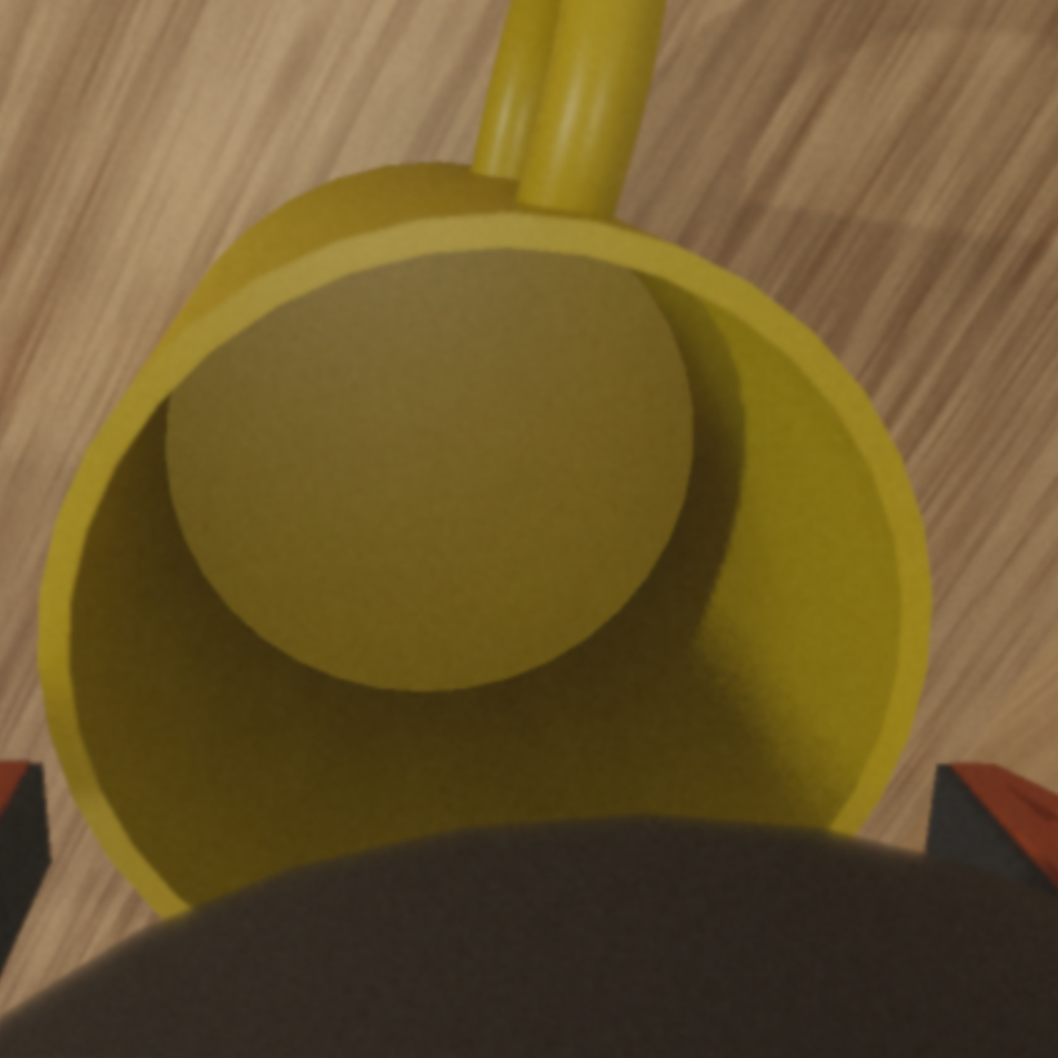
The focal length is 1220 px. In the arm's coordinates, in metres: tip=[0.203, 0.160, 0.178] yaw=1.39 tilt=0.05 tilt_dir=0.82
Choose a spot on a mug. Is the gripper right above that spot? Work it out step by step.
Mug: at (482, 502)
Spot straight below the gripper: (426, 530)
Offset right in the picture ~ 0.008 m
Offset up in the picture ~ 0.005 m
Picture right, in the arm's axes = (cos(yaw), sin(yaw)) = (cos(1.39), sin(1.39)) = (0.180, 0.984)
Picture up, in the arm's axes = (-sin(yaw), cos(yaw)) = (-0.984, 0.180)
Move = offset right * picture right + offset up * picture up = 0.008 * (0.180, 0.984) + 0.005 * (-0.984, 0.180) = (-0.003, 0.009) m
Target = tip + move = (0.203, 0.160) + (-0.003, 0.009) = (0.200, 0.169) m
Distance to move = sqrt((-0.003)**2 + 0.009**2) = 0.009 m
Lined up (within 0.02 m)? 0.009 < 0.02, so yes
